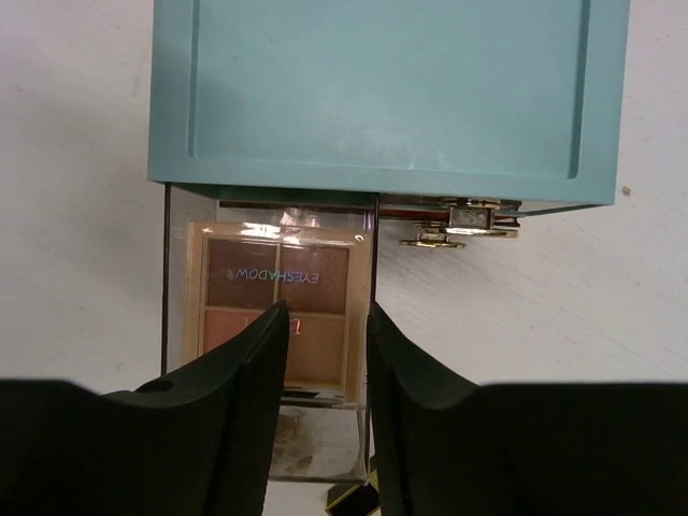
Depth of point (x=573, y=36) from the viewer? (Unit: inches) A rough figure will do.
6 in

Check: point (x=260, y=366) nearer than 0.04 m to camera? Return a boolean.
false

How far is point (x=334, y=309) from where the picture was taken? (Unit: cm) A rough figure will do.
15 cm

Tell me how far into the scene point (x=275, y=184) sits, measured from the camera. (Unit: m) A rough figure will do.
0.14 m

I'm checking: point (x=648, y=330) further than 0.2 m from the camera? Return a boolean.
true

